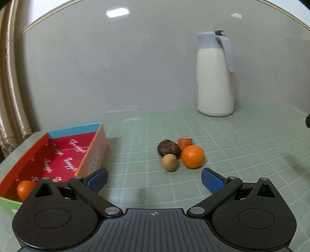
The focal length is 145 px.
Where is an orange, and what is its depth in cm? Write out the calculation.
Position in the image: (192, 156)
Edge pixels: (190, 145), (196, 168)
Size in pixels = sqrt((196 - 190)^2 + (168 - 145)^2) = 24 px
Real size ≈ 3.9 cm
Depth = focal length * real size / size in pixels = 145 * 3.9 / 24 = 23.6 cm
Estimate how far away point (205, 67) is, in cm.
36.9
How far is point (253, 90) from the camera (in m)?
0.50
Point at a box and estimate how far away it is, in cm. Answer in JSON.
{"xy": [93, 153], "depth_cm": 22.5}
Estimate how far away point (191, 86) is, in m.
0.50
